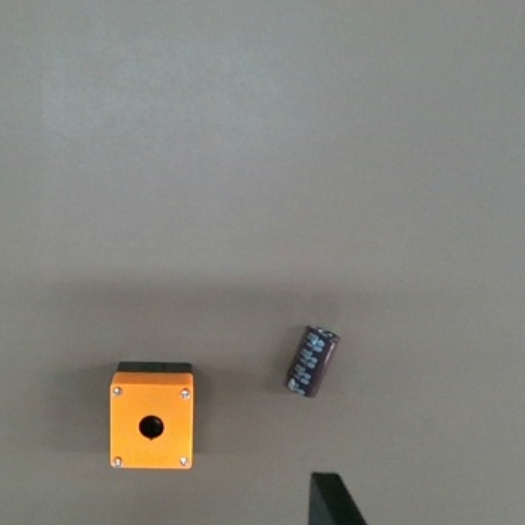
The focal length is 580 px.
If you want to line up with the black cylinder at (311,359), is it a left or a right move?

Right, judging by the image.

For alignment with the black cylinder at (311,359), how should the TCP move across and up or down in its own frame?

Move 13.1 cm right and 5.9 cm down.

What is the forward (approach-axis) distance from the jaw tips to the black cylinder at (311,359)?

Around 35.9 cm forward.

